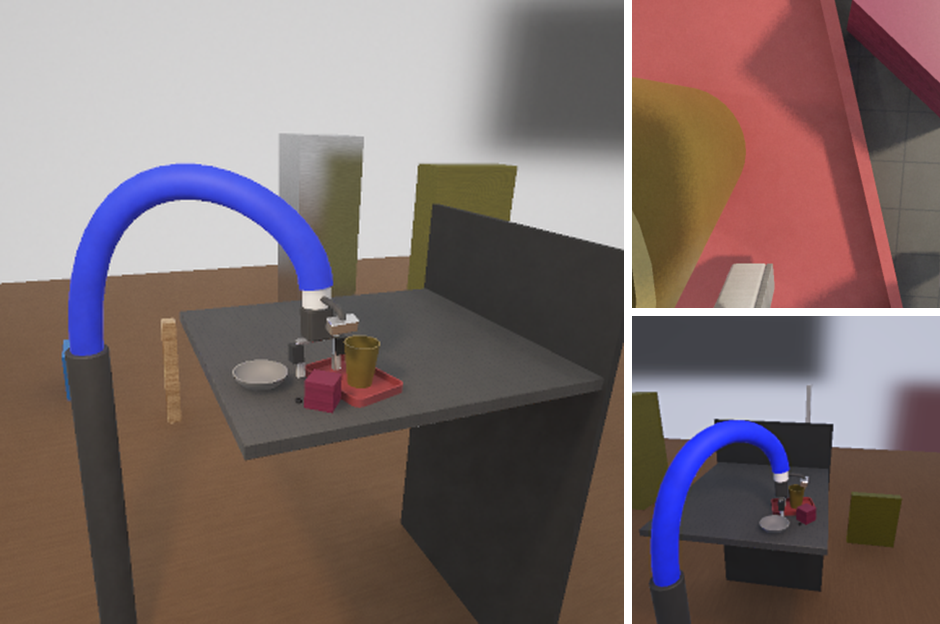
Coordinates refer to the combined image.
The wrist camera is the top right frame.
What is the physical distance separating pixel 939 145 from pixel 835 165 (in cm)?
4.3

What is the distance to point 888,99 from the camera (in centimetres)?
12.8

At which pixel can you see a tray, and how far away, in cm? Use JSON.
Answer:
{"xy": [784, 95], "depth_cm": 13.1}

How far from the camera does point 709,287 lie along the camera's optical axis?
15.7 centimetres

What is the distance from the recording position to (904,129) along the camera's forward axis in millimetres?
130

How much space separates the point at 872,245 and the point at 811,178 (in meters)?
0.039

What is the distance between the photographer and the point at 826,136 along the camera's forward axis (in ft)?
0.434

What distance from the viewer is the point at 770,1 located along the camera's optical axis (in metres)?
0.123

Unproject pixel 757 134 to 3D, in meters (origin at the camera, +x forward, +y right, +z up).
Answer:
(0.136, -0.011, 0.008)

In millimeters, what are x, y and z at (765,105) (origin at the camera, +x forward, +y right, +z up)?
(133, -8, 19)

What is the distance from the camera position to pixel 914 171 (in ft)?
0.437

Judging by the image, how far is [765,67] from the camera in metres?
0.129

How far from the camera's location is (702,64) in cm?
13.3
